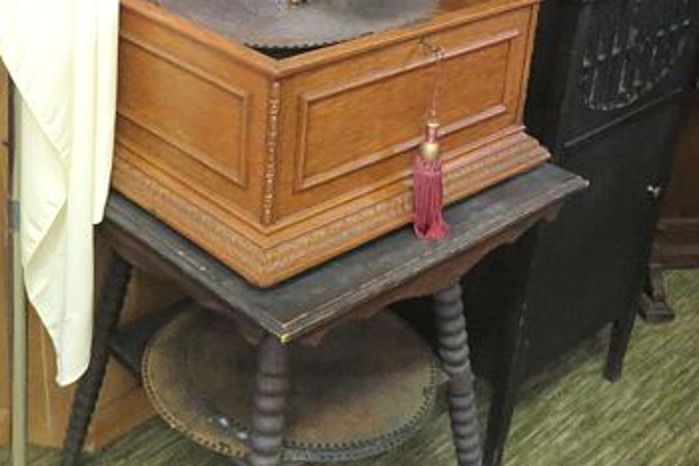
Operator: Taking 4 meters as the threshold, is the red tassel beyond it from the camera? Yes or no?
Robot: no
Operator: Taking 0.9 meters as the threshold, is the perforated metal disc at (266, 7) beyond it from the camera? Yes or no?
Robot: yes
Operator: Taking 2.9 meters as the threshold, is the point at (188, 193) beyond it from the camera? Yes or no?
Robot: no
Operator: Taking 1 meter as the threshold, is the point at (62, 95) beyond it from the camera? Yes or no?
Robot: yes
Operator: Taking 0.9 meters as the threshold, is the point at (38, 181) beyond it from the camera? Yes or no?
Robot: yes
